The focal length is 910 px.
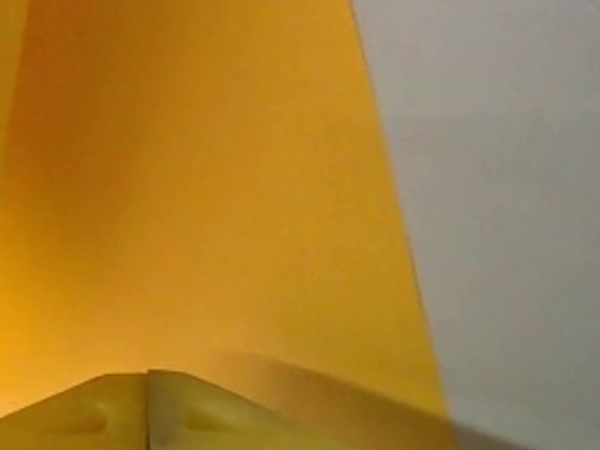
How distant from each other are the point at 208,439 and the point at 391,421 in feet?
0.086

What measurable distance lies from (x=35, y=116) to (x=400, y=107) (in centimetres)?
5.0

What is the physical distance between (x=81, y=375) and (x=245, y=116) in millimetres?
60

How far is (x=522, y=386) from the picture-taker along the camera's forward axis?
8.6 centimetres

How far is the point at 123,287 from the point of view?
0.114 m

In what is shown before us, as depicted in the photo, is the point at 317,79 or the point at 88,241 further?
the point at 88,241

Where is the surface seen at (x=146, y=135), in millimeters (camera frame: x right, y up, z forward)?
(-17, 10, 98)

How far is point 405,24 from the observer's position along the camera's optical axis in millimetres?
75

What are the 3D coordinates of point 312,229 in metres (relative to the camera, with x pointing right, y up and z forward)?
(0.001, 0.000, 0.091)

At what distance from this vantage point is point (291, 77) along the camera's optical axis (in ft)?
0.273

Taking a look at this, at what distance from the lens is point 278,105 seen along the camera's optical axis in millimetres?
86

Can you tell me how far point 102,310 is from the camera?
12.0 centimetres

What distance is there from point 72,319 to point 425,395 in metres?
0.054

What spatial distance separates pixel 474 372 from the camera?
0.089m

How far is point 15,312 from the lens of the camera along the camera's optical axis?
0.135m

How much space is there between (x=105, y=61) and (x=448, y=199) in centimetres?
4.0

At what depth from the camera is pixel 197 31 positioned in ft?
0.285

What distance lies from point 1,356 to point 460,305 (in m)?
0.087

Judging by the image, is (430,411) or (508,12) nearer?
(508,12)

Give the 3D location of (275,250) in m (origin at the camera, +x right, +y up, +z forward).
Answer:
(-0.003, -0.002, 0.095)
